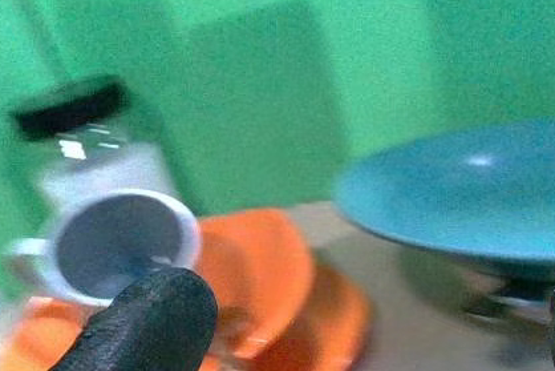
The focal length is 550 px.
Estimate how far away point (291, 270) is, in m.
0.29
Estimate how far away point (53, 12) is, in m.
0.44
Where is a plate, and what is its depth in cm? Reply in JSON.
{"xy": [317, 350], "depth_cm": 28.6}
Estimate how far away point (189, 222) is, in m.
0.28
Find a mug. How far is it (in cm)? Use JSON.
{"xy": [113, 237], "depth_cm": 29.9}
